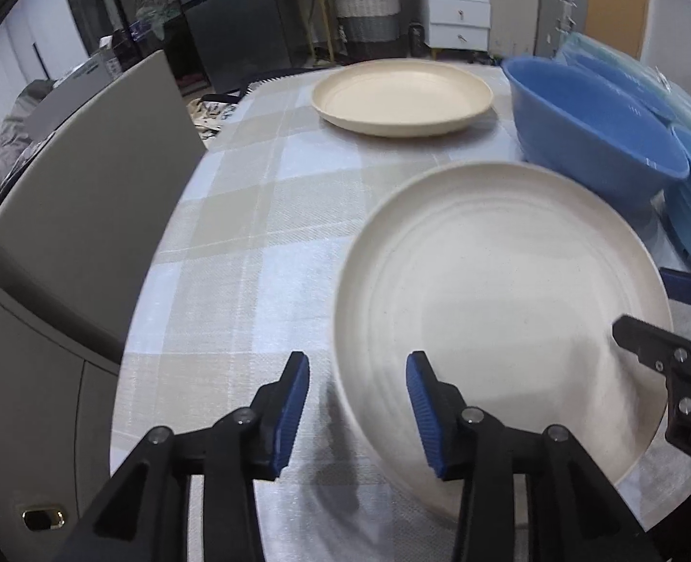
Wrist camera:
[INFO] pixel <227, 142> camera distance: 11.6 inches
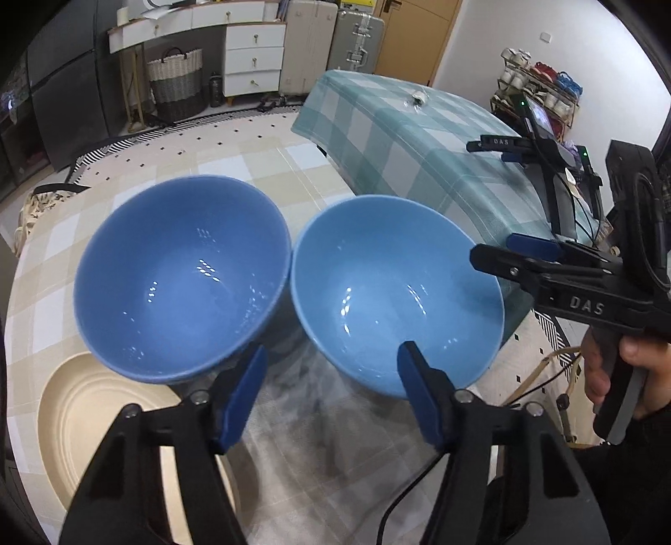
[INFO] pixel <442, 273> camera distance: 8.7 inches
